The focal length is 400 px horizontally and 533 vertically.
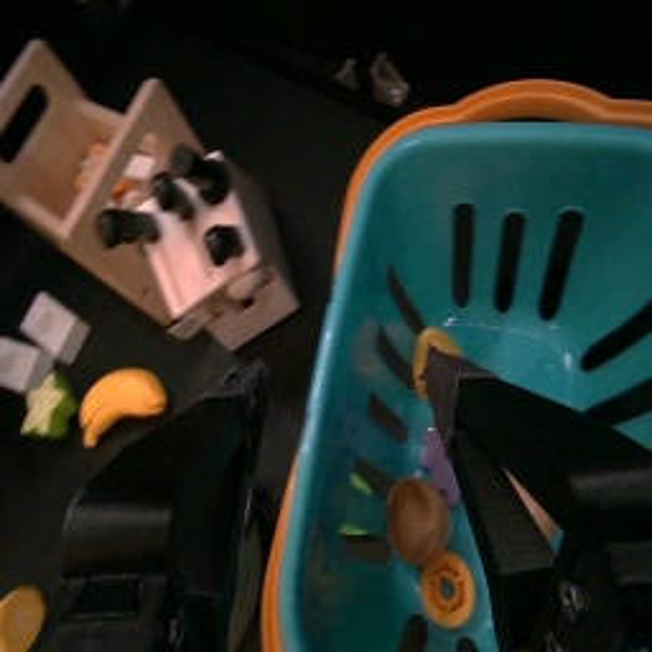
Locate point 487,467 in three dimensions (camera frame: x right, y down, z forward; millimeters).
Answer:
(47, 31, 117)

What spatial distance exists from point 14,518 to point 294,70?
0.456 metres

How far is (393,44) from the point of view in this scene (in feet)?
1.231

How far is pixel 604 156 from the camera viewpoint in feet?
0.666

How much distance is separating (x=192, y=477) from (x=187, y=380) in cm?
31.7

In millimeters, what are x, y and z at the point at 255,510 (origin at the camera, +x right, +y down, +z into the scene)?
(-57, 110, 315)

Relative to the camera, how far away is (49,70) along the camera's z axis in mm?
387

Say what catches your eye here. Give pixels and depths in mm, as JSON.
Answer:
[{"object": "teal basket", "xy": [508, 334], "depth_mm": 299}]

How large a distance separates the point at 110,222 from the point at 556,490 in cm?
26.3

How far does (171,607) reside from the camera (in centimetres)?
7.0

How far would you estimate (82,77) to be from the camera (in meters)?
0.581

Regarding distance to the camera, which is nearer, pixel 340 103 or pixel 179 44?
pixel 340 103

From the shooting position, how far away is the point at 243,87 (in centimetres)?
48.9

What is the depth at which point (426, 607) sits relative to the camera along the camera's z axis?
258 millimetres

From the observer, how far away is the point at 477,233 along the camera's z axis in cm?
26.5

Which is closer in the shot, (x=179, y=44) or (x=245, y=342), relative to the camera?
(x=245, y=342)

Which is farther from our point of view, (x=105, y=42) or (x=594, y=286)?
(x=105, y=42)
